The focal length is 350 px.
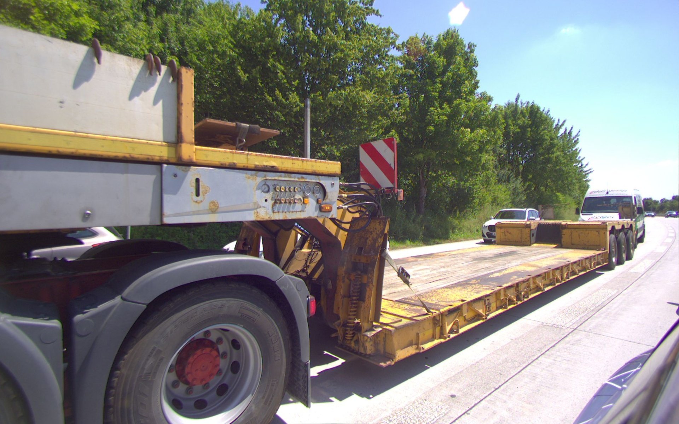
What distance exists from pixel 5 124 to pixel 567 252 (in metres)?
8.87

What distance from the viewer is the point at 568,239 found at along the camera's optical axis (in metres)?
9.18

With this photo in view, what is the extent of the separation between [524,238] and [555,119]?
3611 cm

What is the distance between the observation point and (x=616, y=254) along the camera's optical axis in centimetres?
906

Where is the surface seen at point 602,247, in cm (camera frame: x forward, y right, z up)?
(842, 640, -91)

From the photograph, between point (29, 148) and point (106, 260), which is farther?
point (106, 260)

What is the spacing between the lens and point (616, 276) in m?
7.75

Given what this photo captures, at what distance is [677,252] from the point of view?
466 inches

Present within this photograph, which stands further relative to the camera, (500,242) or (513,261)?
(500,242)

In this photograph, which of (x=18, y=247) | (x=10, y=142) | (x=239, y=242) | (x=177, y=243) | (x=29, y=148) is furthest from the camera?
(x=239, y=242)

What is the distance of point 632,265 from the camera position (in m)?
9.31

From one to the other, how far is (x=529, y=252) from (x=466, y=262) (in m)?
2.41

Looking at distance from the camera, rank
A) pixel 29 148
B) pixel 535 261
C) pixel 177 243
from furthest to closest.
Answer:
pixel 535 261, pixel 177 243, pixel 29 148

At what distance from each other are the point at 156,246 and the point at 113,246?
14.3 inches

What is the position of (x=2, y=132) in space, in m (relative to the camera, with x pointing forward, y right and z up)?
(1.37, -1.30, 0.28)

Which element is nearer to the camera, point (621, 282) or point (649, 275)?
point (621, 282)

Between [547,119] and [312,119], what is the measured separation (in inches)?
1557

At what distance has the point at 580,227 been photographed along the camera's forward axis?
29.4 feet

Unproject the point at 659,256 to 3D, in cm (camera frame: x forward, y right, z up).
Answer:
(1100, 1016, -146)

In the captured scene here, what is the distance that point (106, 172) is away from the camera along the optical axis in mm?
3761

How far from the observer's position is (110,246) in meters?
3.20

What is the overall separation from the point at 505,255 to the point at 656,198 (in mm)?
7691

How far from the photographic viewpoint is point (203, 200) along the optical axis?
7.17 ft
